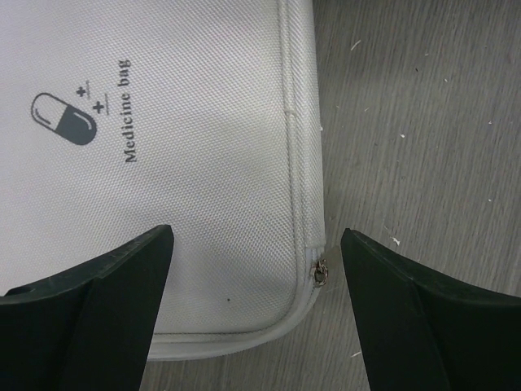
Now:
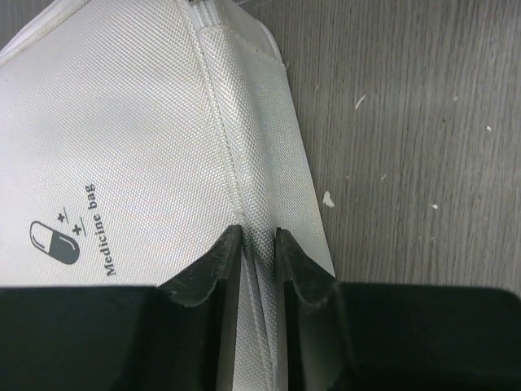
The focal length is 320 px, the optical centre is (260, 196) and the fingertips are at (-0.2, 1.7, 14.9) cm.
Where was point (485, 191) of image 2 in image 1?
[438, 127]
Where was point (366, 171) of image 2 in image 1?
[353, 103]
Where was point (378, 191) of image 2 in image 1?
[361, 120]
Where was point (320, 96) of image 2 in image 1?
[322, 34]
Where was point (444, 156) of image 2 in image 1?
[414, 97]
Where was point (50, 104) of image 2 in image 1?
out of view
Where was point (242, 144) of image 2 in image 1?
[302, 32]
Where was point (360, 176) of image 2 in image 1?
[348, 106]
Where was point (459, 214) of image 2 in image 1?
[419, 143]
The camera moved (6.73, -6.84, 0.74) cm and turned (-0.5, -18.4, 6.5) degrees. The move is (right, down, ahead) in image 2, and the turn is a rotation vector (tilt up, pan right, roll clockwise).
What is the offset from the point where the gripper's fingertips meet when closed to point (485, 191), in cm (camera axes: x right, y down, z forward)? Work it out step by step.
In image 1: (438, 127)
Lens distortion: small
Corrected for the turn = (438, 127) rotated by (0.5, 18.4, -6.5) degrees = (596, 71)
Parallax in y = 71 − 191 = -120 px
Pixels from centre = 71 − 196 = -125 px
Depth = (focal length × move down − pixels from centre × move ahead) ÷ parallax = (320 × (-6.84) − (-125) × 0.74) ÷ (-120) = (-2188.8 − (-92.5)) ÷ (-120) = -2096.3 ÷ (-120) = 17.5 cm
Right of the camera ≈ 12.5 cm
Down from the camera ≈ -0.3 cm
From the fingertips = (right, down, depth) − fingertips = (12.5, -0.3, 17.5) − (-0.2, 1.7, 14.9) = (12.7, -2.0, 2.6) cm
Is that point where the fingertips would close? no
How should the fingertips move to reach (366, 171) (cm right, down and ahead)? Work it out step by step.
In image 1: (353, 103)
Lens distortion: small
Corrected for the turn = (353, 103) rotated by (0.5, 18.4, -6.5) degrees = (467, 67)
Parallax in y = 67 − 171 = -104 px
Pixels from centre = 67 − 196 = -129 px
Depth = (focal length × move down − pixels from centre × move ahead) ÷ parallax = (320 × (-6.84) − (-129) × 0.74) ÷ (-104) = (-2188.8 − (-95.46)) ÷ (-104) = -2093.34 ÷ (-104) = 20.1 cm
Right of the camera = (x − centre x) × depth ÷ focal length = (366 − 260) × 20.1 ÷ 320 = 6.7 cm
Down from the camera = (y − centre y) × depth ÷ focal length = (171 − 196) × 20.1 ÷ 320 = -1.6 cm
From the fingertips = (right, down, depth) − fingertips = (6.7, -1.6, 20.1) − (-0.2, 1.7, 14.9) = (6.9, -3.3, 5.2) cm
Is that point where the fingertips would close? no
